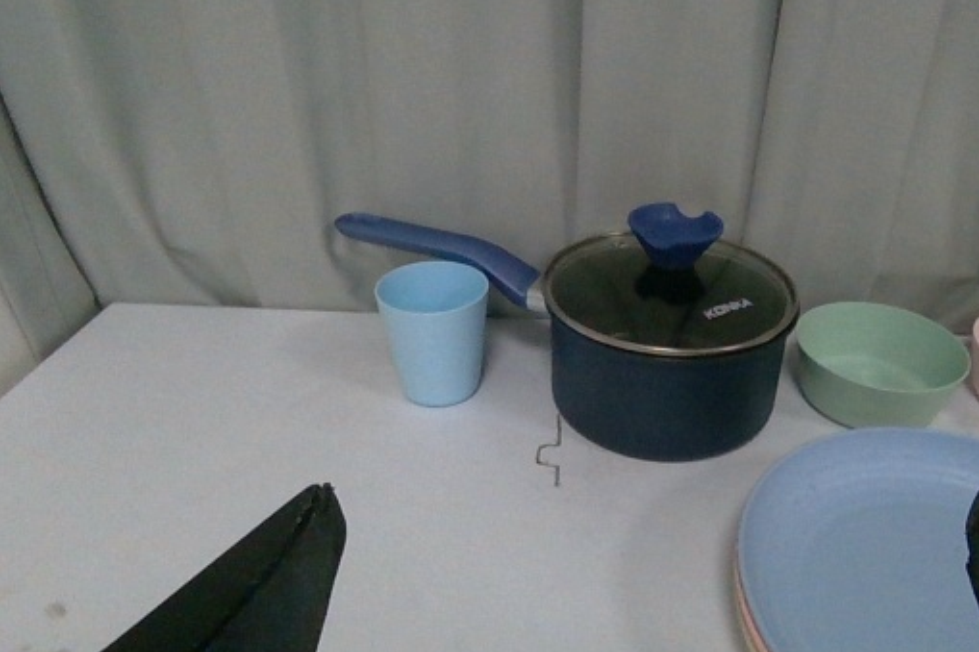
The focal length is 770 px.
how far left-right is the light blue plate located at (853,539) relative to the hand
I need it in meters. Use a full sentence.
To be in line with the light blue plate located at (853,539), the fingertips should slide 0.152 m to the right.

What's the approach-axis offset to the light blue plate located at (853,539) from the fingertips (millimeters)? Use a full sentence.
To be level with the light blue plate located at (853,539), the gripper must still advance 237 mm.

